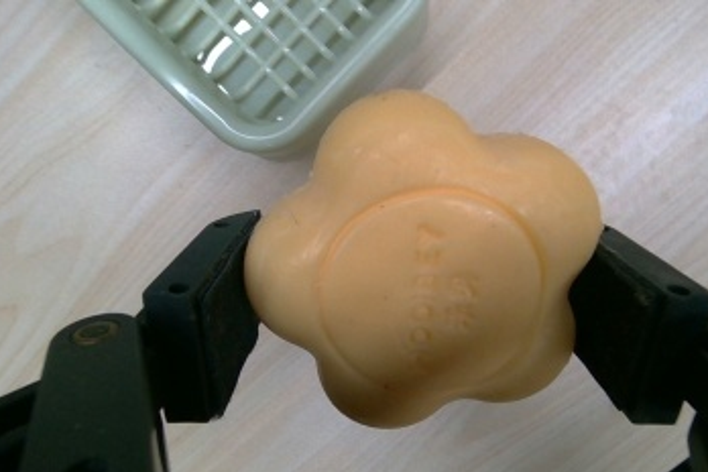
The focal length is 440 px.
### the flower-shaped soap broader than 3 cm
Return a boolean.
True

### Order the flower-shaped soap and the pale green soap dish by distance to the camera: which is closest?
The flower-shaped soap

